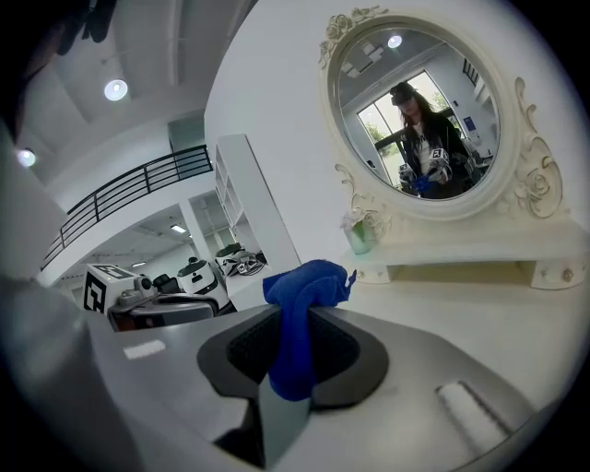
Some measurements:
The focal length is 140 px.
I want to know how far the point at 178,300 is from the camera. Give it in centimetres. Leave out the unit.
13.8
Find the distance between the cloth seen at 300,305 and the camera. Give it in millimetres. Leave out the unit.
97
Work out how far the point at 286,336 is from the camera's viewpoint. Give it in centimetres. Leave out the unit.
9.3
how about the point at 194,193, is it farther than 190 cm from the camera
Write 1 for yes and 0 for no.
1
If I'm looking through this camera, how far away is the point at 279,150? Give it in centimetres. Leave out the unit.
73.4
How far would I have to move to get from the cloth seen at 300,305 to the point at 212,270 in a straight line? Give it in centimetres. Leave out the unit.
262.3
